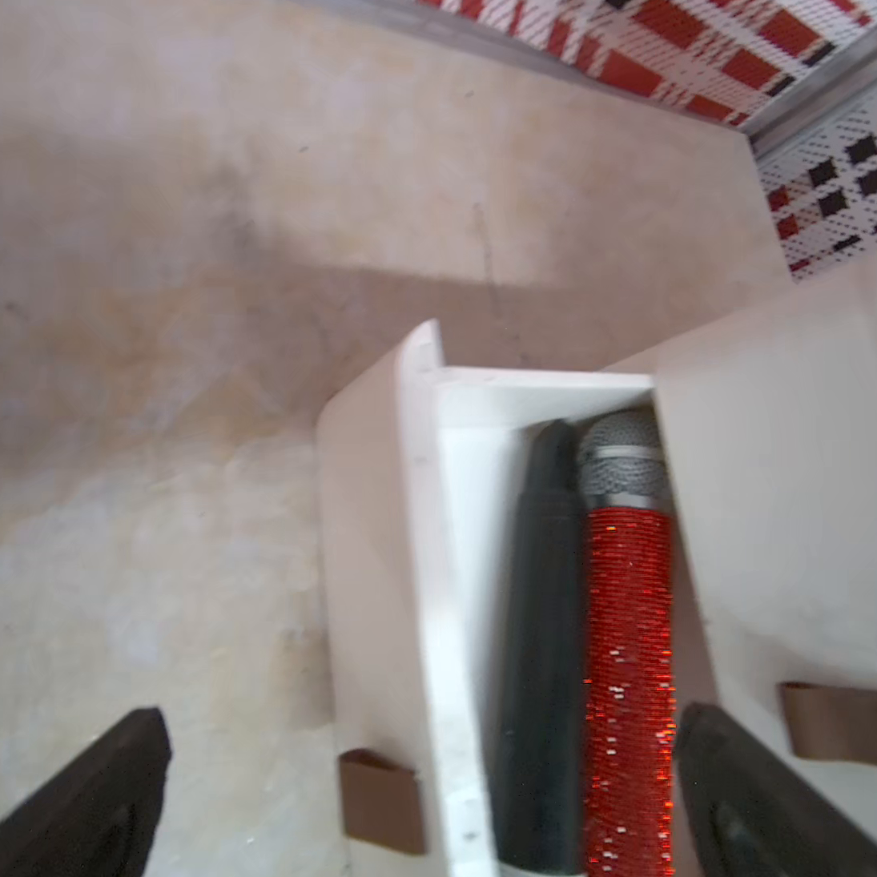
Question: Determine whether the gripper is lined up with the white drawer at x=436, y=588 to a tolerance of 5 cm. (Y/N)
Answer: Y

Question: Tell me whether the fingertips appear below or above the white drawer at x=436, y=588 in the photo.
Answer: below

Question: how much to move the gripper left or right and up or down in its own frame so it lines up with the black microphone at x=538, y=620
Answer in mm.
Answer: 49 right / 81 down

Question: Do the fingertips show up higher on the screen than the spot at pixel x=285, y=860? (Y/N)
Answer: Y

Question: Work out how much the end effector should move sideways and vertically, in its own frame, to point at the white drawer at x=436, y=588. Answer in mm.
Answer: 4 right / 21 down

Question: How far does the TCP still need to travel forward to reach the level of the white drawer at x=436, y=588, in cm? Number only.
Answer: 5.8

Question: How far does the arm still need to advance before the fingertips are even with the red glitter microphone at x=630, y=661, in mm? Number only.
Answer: 100

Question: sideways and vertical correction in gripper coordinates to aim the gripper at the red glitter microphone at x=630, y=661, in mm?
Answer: 88 right / 97 down

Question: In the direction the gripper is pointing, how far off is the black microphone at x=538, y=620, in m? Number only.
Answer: 0.106

